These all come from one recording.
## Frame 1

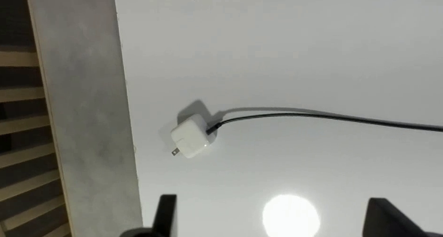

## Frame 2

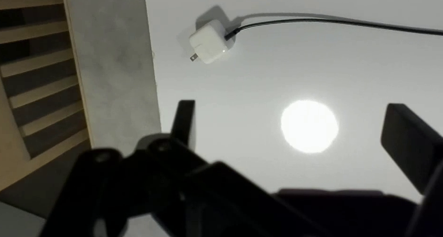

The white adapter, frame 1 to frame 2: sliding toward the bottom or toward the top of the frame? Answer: toward the top
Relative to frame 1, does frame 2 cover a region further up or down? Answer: down
